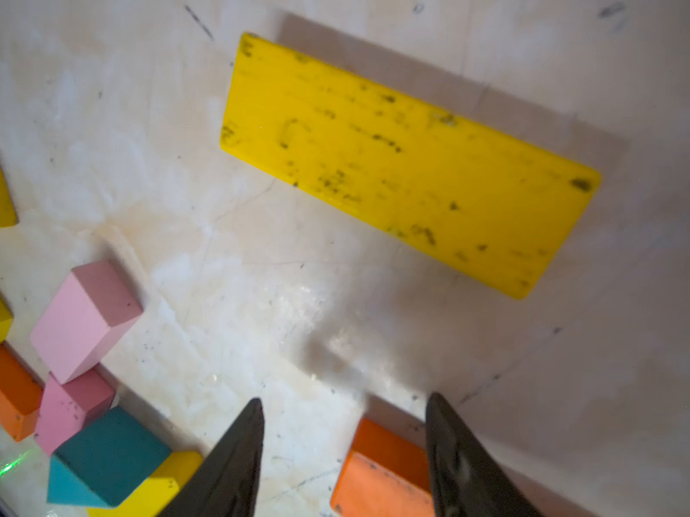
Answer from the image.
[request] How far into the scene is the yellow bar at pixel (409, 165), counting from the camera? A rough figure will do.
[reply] 72 millimetres
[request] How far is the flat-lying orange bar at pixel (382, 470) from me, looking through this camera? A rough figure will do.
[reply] 94 millimetres
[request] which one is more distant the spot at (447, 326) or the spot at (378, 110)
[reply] the spot at (447, 326)
